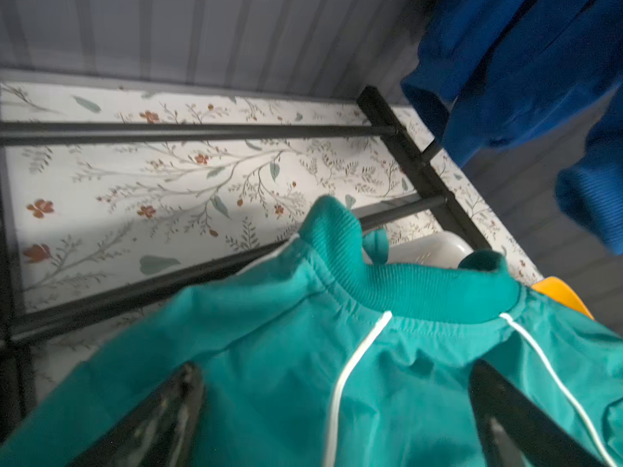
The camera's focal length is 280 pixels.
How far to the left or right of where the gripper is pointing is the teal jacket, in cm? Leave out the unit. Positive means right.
-2.7

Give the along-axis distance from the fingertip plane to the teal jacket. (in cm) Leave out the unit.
2.8

